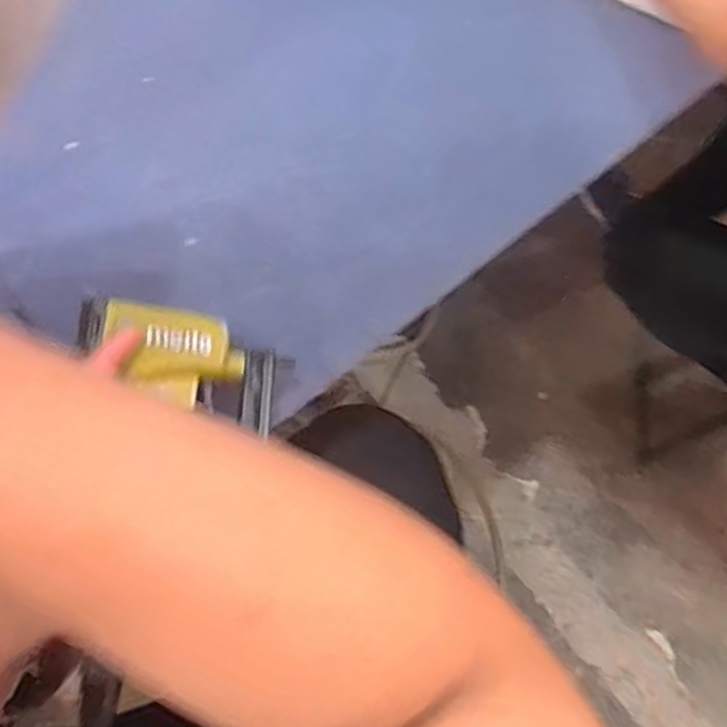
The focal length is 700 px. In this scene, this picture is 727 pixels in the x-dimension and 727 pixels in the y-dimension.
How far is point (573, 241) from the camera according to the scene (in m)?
1.299

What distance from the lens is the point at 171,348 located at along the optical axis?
1.470 ft

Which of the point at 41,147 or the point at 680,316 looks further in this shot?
the point at 680,316

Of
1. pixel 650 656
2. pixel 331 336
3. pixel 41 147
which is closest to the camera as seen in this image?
pixel 331 336

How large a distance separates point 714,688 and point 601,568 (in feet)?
0.744

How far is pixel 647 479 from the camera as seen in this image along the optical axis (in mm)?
1257

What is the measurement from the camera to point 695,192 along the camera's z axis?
104.0cm

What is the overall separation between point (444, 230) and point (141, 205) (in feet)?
0.840

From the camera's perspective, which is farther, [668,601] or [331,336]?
[668,601]

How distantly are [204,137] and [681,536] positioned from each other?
104.3 centimetres

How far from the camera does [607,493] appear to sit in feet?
4.183

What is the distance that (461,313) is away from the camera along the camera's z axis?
1392mm

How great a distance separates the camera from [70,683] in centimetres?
64.8

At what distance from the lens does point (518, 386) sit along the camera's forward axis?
1349 mm

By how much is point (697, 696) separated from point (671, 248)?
27.66 inches

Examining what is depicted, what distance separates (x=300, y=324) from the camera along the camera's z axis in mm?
539

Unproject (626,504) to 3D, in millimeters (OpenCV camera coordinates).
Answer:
(464, 240, 1262)

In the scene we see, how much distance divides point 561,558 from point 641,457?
22.8 cm

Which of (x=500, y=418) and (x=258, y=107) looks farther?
(x=500, y=418)

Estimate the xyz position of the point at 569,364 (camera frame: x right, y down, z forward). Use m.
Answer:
(0.389, -0.004, 1.319)

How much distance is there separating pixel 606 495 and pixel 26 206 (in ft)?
3.483

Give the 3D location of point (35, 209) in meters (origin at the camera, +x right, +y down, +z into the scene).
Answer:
(-0.274, -0.131, 0.578)

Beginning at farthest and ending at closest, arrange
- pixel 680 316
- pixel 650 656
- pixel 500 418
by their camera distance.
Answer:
pixel 500 418
pixel 650 656
pixel 680 316
